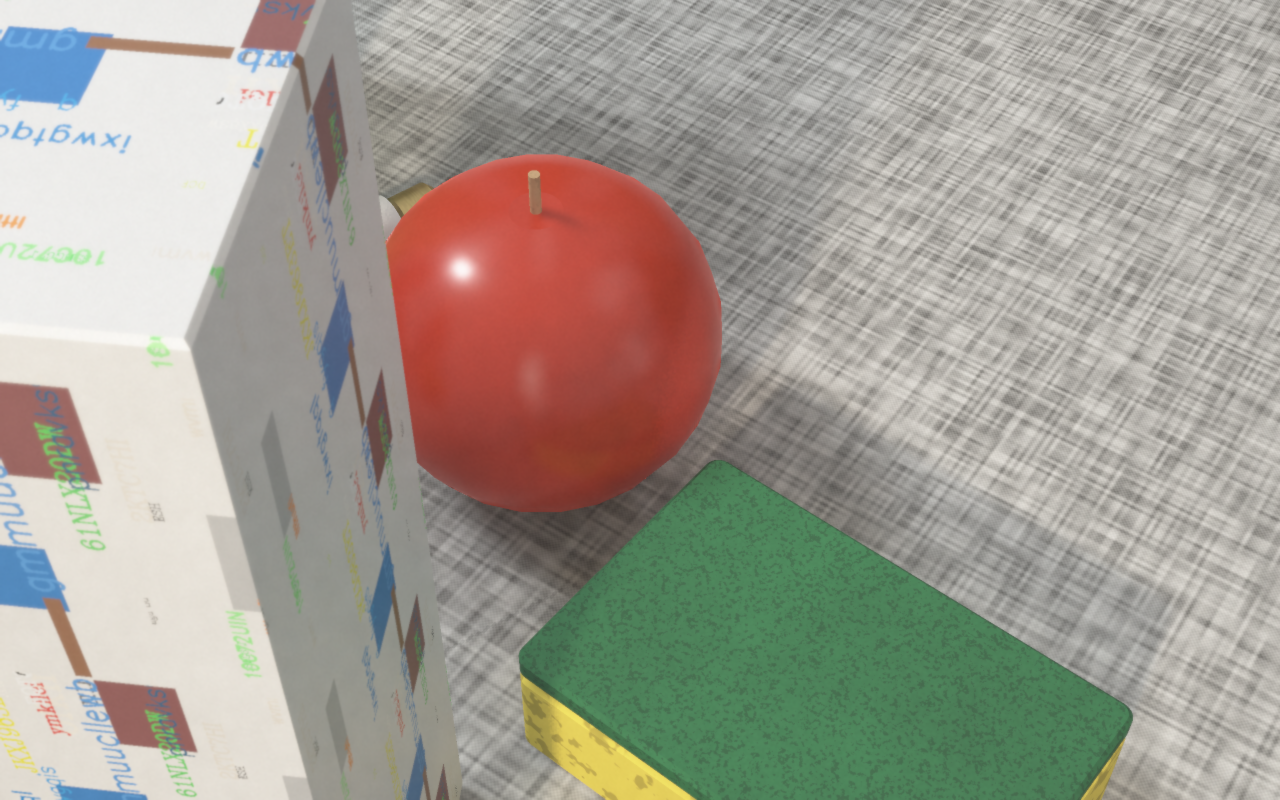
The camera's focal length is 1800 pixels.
1. The sponge located at column 798, row 672 is how far from the camera (cm)?
35.4
2. From the camera, how far is pixel column 585, row 389 (cm)?
37.1
3. Pixel column 1181, row 72 and pixel column 893, row 343: which is further from the camera?
pixel column 1181, row 72
4. Give the depth of pixel column 1255, row 168 relative to the camera. Give it in cm.
50.2
5. dist pixel column 893, row 343 to the sponge located at column 798, row 672 (cm)?
12.8
